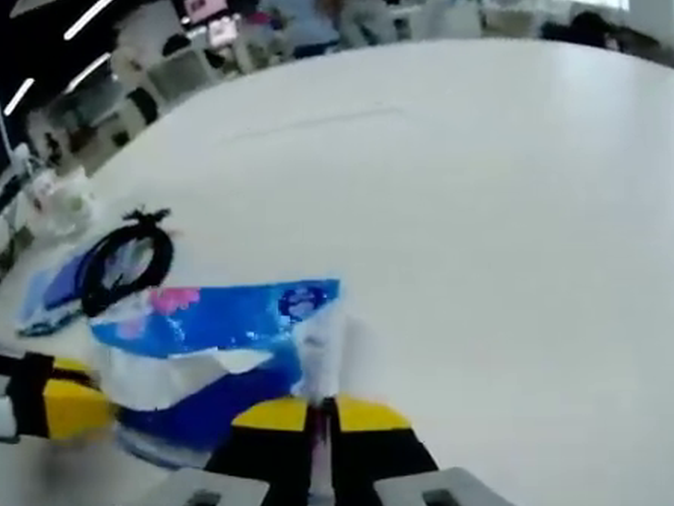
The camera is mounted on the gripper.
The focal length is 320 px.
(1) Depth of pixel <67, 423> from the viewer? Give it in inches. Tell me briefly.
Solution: Pixel <67, 423> sits 3.8 in from the camera.
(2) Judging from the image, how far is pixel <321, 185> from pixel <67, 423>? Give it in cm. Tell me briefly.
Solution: From pixel <321, 185> to pixel <67, 423> it is 25.8 cm.
